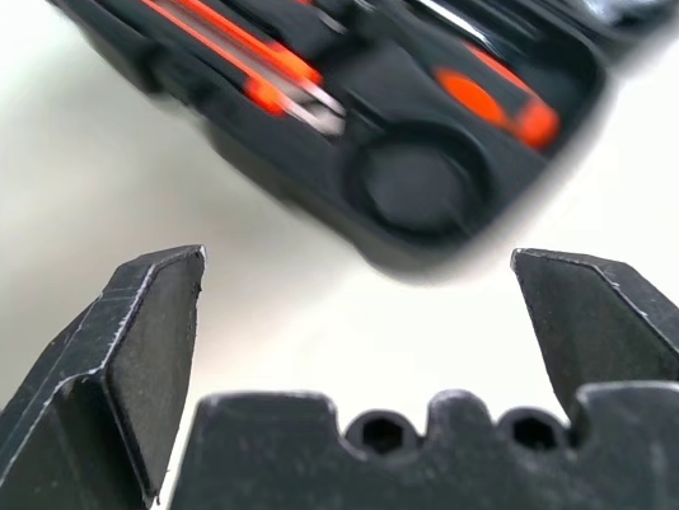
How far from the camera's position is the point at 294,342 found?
0.165 m

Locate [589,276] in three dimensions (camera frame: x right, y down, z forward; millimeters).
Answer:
(38, 3, 78)

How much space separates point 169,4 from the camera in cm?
20.4

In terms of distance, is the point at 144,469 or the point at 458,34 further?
the point at 458,34

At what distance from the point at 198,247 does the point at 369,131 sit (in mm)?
105

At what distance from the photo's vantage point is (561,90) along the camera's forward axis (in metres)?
0.210

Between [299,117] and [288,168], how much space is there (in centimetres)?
2.7

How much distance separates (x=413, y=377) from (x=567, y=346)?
0.081m

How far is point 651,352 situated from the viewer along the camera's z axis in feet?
0.215

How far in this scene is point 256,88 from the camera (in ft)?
0.613

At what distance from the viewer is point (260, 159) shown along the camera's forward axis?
0.174 meters

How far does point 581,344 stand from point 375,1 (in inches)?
7.15

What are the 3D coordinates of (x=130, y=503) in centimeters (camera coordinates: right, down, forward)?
(-2.8, 3.4, 6.8)

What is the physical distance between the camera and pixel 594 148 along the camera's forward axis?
20.3 centimetres

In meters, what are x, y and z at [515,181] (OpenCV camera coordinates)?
(0.063, -0.027, 0.183)

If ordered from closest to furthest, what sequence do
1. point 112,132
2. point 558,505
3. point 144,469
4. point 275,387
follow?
point 558,505, point 144,469, point 275,387, point 112,132

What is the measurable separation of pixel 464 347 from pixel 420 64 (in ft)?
0.368

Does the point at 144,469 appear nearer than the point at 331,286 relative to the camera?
Yes

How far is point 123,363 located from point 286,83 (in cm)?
15.5

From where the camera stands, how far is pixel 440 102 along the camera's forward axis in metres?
0.191

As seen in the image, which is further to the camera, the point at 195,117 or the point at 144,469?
the point at 195,117

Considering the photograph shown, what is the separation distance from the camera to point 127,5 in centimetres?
19.8

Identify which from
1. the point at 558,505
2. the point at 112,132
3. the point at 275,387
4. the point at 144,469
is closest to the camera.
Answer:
the point at 558,505
